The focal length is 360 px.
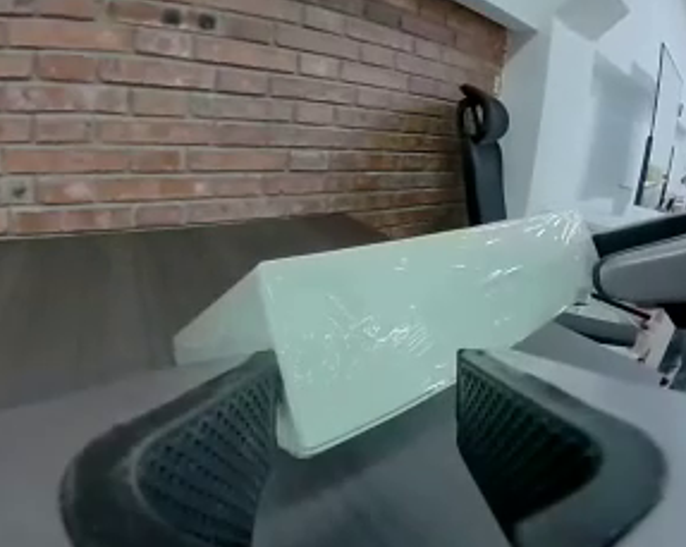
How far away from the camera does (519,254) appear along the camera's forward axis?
0.149 metres

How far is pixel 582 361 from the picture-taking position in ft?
1.510

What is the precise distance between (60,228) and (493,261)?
2.640 feet

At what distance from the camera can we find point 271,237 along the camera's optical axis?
0.786 m

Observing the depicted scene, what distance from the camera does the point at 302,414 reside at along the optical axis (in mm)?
112

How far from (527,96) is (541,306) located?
49.73 inches

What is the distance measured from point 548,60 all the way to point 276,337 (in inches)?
53.07

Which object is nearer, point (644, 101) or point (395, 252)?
point (395, 252)

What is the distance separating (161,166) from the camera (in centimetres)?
69.8

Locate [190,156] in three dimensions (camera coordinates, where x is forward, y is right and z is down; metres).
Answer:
(0.720, -0.333, -0.238)

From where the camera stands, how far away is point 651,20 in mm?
1610

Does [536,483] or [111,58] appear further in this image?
[111,58]

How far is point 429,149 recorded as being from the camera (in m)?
1.088

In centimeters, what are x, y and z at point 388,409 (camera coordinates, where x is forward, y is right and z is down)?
(12.2, 1.5, 4.6)

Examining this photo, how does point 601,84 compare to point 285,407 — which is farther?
point 601,84

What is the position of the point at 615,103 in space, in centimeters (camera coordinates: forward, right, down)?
(161.0, 161.0, -91.4)

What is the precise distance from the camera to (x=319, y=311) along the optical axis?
11.3 centimetres

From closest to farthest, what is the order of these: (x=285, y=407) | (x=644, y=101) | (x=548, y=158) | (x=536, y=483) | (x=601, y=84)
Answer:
(x=536, y=483) → (x=285, y=407) → (x=548, y=158) → (x=601, y=84) → (x=644, y=101)

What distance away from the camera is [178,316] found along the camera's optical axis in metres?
0.495

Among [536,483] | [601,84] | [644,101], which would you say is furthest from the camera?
[644,101]

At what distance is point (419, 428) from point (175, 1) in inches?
32.38

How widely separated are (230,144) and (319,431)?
763 mm
